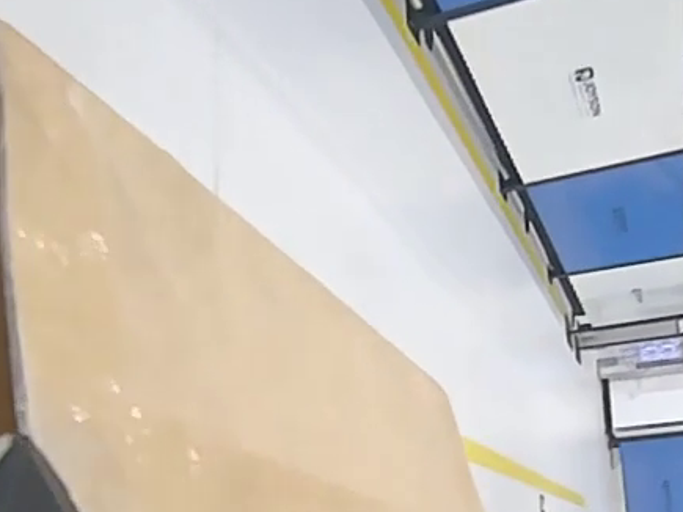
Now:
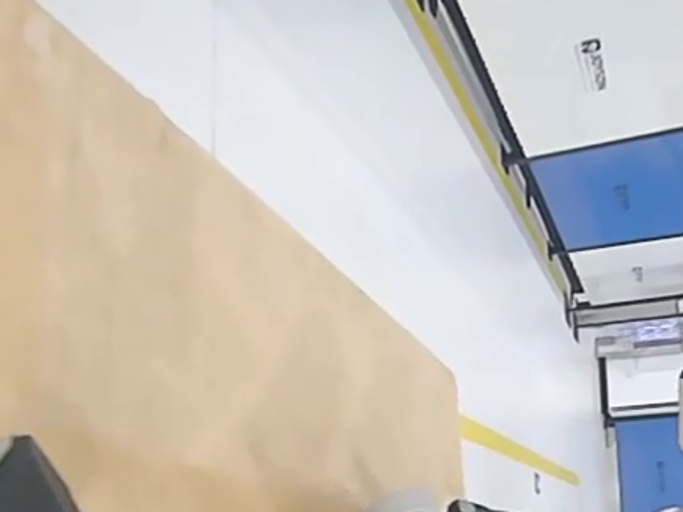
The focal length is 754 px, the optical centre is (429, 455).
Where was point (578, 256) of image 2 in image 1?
[578, 279]
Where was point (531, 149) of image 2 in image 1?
[528, 176]
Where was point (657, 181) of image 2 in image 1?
[653, 203]
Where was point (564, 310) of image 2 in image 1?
[566, 332]
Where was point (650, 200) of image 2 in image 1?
[648, 222]
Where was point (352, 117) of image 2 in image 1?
[352, 149]
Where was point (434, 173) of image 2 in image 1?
[434, 201]
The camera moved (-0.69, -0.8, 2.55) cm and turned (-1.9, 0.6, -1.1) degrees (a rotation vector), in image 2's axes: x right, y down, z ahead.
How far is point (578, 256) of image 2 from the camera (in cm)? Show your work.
In image 1: (578, 279)
Lens distortion: small
Without the rotation = (578, 279) rotated by (1.9, -0.6, 1.1) degrees = (575, 256)
Disparity in x = 575 - 578 = -3 px, too small to triangulate
Estimated depth ≈ 445.0 cm
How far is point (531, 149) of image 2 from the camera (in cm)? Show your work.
In image 1: (528, 176)
Lens distortion: small
Without the rotation = (528, 176) rotated by (1.9, -0.6, 1.1) degrees = (527, 150)
Disparity in x = 527 - 531 = -4 px, too small to triangulate
Estimated depth ≈ 340.9 cm
